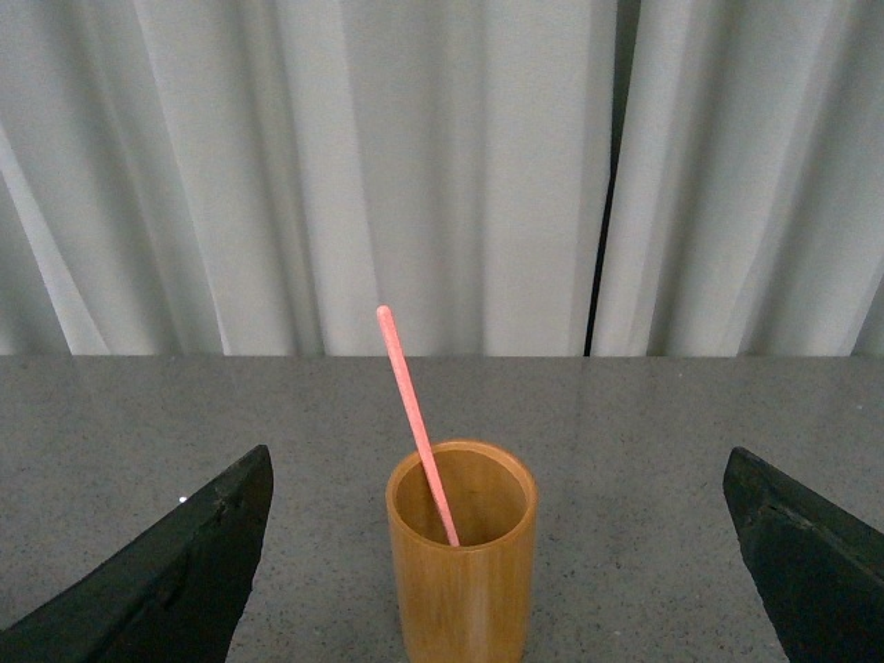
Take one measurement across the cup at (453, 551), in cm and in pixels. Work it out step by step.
True span ≈ 7.4 cm
Edges: (392, 551), (532, 551)
Span in pixels = 532 − 392 = 140 px
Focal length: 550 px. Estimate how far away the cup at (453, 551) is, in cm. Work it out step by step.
Distance = focal length × true span ÷ span in pixels = 550 × 7.4 ÷ 140 = 29.1 cm
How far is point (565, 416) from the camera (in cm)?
56.3
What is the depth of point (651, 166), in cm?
54.1
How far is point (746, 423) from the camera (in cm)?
54.7
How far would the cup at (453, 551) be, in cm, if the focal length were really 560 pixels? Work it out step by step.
Distance = focal length × true span ÷ span in pixels = 560 × 7.4 ÷ 140 = 29.6 cm
